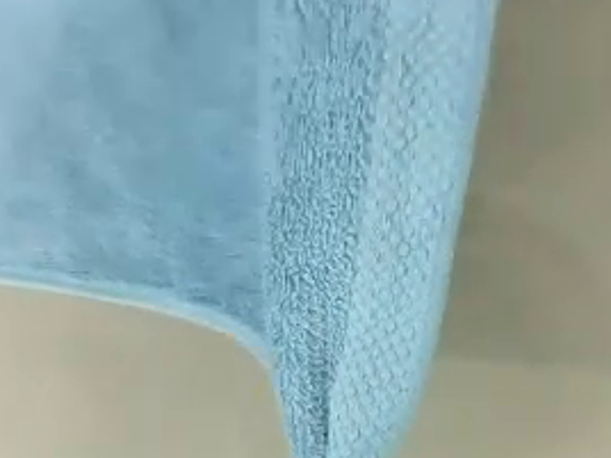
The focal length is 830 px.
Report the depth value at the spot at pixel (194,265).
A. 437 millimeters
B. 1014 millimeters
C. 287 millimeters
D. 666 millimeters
C.
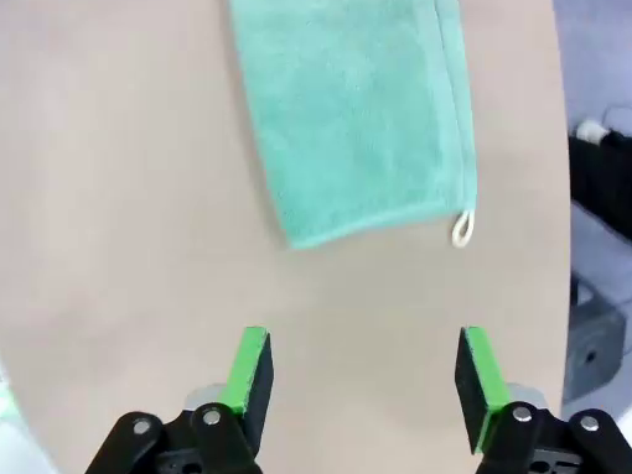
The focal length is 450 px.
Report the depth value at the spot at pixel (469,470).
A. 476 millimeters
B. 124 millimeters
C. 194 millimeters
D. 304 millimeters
A.
